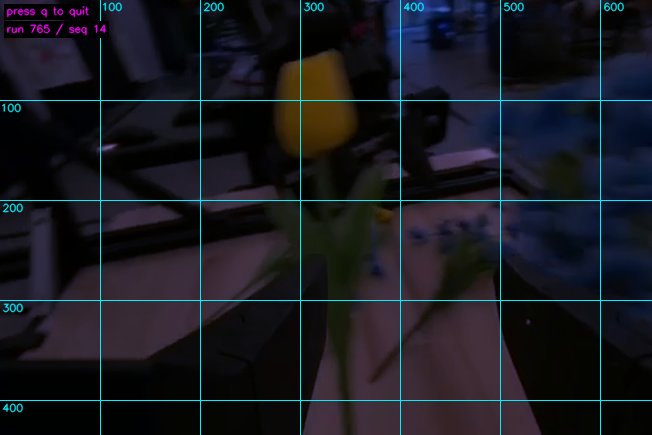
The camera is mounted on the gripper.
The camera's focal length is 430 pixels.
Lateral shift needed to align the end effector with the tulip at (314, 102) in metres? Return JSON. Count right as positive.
{"right_m": -0.042}
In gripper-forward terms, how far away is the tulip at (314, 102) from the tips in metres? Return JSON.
{"value_m": 0.123}
